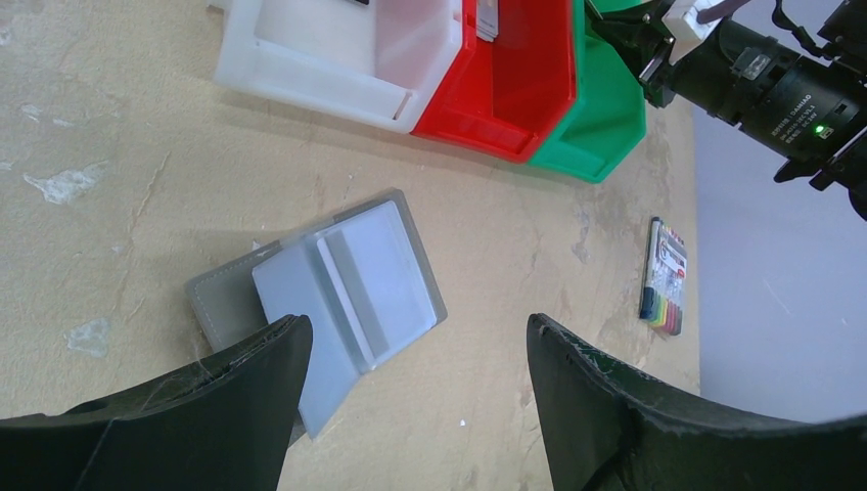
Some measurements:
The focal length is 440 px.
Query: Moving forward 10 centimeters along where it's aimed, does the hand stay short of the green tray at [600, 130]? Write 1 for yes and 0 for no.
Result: 1
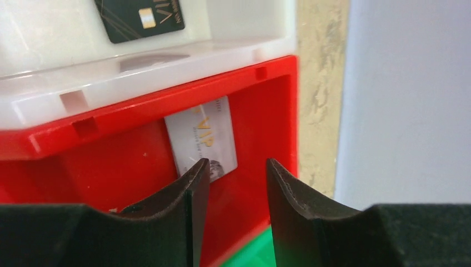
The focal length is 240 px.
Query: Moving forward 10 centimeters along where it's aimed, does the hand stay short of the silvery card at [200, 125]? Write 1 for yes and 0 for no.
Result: 0
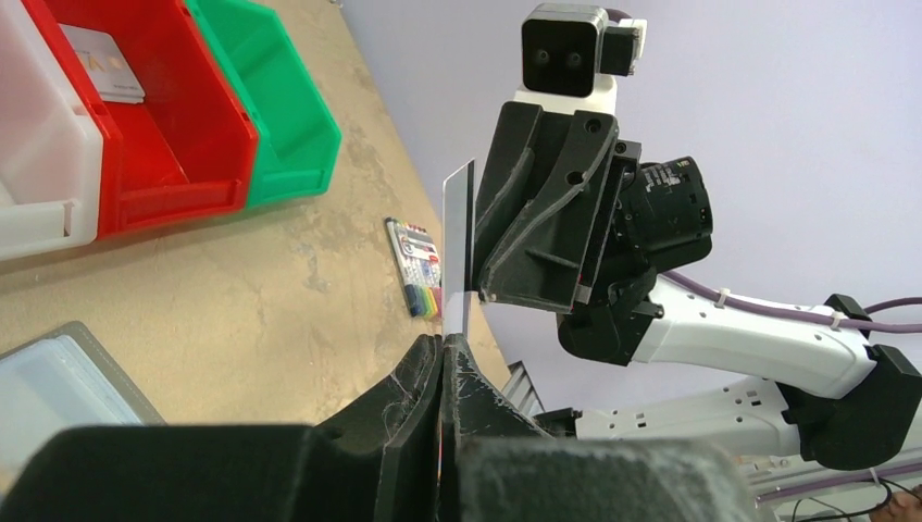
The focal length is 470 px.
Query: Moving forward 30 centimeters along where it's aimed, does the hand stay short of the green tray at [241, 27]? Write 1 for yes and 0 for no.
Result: 1
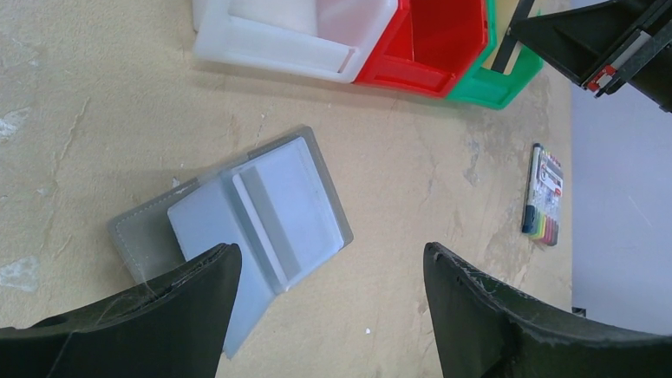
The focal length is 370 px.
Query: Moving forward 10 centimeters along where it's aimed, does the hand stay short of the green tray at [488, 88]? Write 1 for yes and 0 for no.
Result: 1
